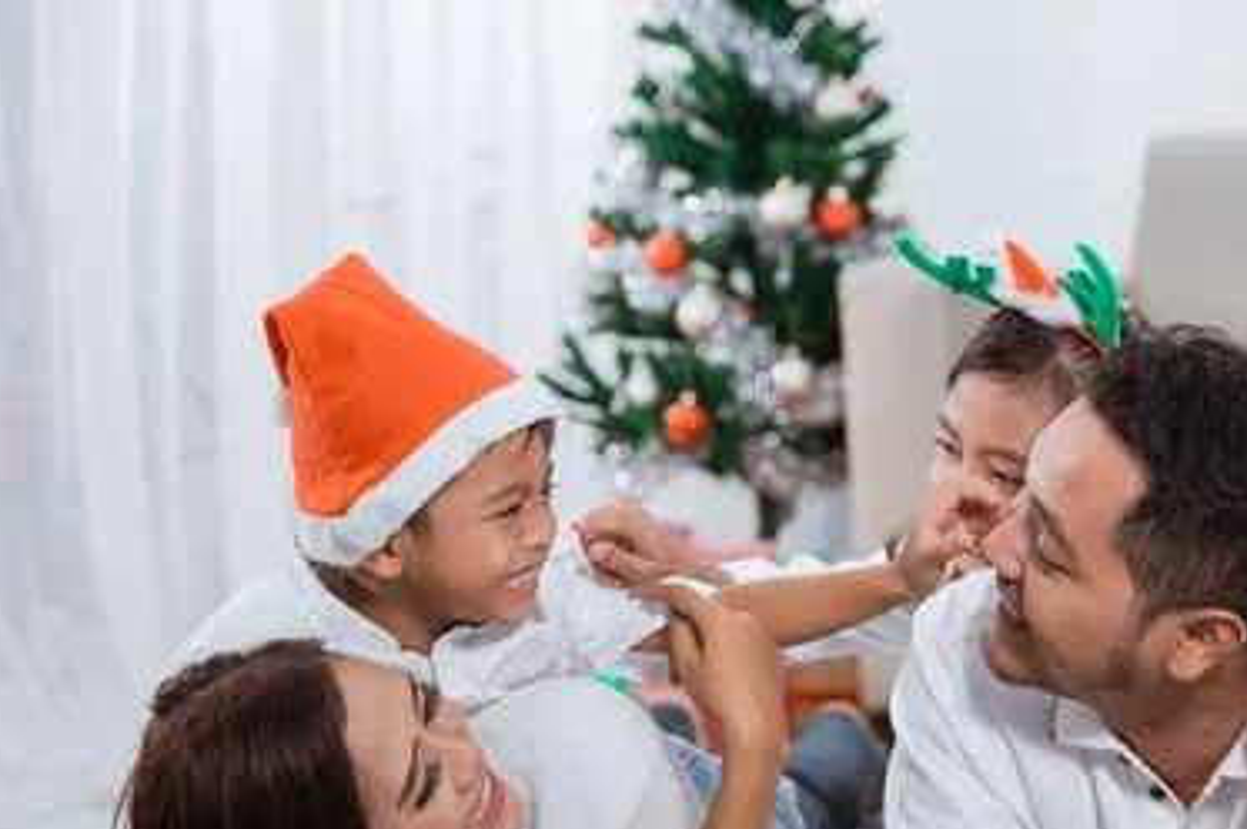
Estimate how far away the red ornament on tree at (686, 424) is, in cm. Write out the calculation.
Opposite edges: (686, 391), (686, 450)
Real span: about 9.8 cm
Span in the image = 450 - 391 = 59 px
Focal length: about 2120 px
Distance from the camera = focal length * real span / span in the image = 2120 * 9.8 / 59 = 352.1 cm
